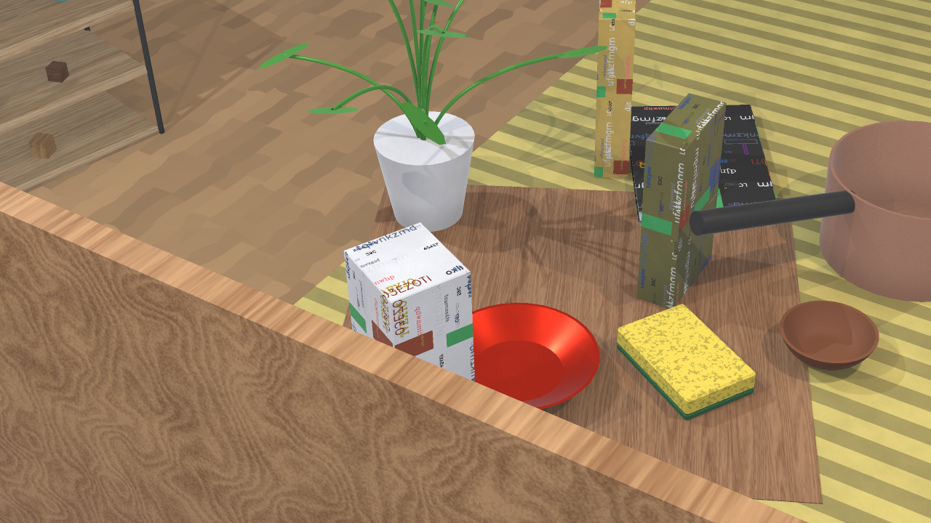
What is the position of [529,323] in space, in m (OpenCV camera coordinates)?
(0.059, 0.057, 1.237)

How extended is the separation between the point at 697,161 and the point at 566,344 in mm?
199

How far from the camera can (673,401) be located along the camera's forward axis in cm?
115.9

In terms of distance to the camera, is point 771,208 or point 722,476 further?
point 771,208

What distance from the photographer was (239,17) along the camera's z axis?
3.188m

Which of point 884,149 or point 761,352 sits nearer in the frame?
point 761,352

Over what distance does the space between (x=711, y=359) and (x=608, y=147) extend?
32.8 centimetres

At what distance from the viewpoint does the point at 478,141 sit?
2.723 meters

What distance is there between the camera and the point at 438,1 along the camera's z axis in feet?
4.227

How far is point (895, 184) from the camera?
1379 millimetres

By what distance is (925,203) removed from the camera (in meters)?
1.381

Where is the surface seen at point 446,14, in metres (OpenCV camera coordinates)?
(-0.045, -0.575, 3.165)

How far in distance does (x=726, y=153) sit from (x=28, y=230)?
883 mm

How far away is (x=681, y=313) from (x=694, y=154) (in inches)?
5.74

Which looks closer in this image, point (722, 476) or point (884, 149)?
point (722, 476)

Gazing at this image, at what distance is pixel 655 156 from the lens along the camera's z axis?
1178mm

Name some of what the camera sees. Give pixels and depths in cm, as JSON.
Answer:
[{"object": "bowl", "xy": [828, 334], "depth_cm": 122.4}, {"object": "box", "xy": [677, 196], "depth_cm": 118.9}]

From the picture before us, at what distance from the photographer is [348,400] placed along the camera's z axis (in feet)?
2.141
